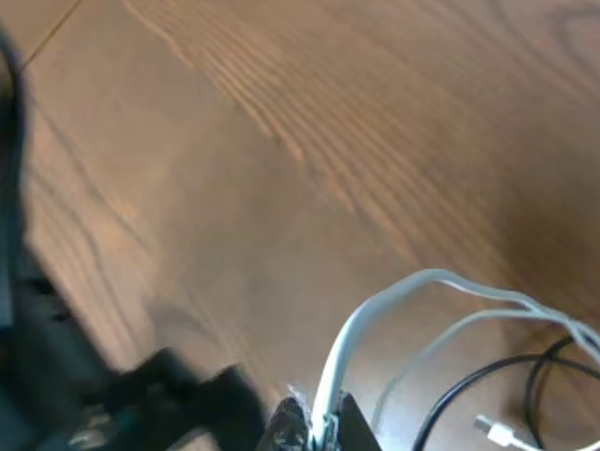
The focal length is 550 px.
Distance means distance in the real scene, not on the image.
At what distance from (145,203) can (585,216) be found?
455mm

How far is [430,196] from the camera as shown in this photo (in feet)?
1.609

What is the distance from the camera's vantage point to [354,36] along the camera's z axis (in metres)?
0.584

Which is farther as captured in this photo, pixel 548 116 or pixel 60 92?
pixel 60 92

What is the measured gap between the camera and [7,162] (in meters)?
0.154

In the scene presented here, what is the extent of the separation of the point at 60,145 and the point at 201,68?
0.231 meters

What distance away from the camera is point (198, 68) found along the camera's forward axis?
673 mm

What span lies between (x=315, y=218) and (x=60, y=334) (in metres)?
0.359

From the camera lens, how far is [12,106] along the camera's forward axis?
0.518ft

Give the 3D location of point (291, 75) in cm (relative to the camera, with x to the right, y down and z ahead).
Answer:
(-0.9, -16.2, 60.5)

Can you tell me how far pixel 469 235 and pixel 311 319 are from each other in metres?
0.158

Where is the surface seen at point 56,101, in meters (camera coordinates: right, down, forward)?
(-0.341, -0.174, 0.779)

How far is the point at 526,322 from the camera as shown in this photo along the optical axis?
423mm

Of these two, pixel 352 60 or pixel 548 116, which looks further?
pixel 352 60

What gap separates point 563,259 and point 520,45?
202 mm

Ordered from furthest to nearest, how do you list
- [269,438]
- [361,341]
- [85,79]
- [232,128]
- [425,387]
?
[85,79] > [232,128] > [361,341] > [425,387] > [269,438]

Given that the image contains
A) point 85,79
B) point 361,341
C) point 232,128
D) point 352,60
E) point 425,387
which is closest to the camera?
point 425,387

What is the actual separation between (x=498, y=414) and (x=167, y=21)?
1.996 ft

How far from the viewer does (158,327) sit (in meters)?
0.576

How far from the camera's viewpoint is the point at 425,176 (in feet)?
1.636

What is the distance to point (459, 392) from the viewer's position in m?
0.427

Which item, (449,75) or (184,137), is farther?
(184,137)

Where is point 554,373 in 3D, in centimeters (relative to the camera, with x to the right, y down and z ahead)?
(18.9, 11.0, 40.2)
